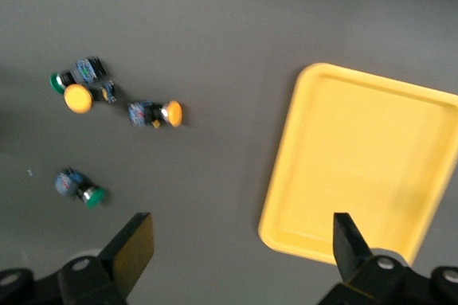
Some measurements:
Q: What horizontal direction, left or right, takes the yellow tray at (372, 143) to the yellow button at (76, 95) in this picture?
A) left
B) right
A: A
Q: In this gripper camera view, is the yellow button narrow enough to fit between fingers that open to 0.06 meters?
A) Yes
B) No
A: A
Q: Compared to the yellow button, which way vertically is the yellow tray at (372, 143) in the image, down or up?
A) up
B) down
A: B
